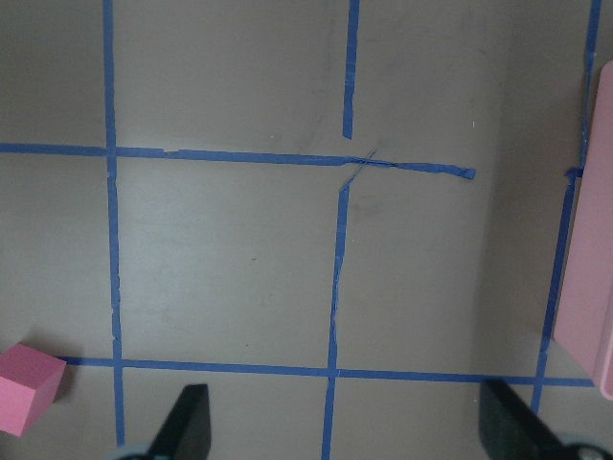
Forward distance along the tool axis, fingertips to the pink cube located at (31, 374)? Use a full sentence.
To be level with the pink cube located at (31, 374), the gripper must still advance 293mm.

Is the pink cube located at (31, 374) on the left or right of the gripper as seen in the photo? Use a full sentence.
The pink cube located at (31, 374) lies to the gripper's left.

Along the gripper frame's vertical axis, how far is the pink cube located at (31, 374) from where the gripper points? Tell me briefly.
Go 125mm down.

